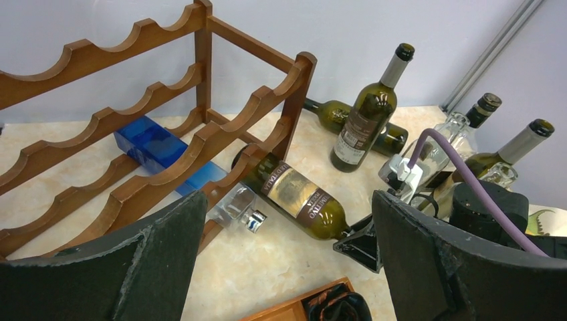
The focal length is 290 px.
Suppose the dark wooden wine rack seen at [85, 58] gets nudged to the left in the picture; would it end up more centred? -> no
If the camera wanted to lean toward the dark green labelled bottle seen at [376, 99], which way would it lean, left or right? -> right
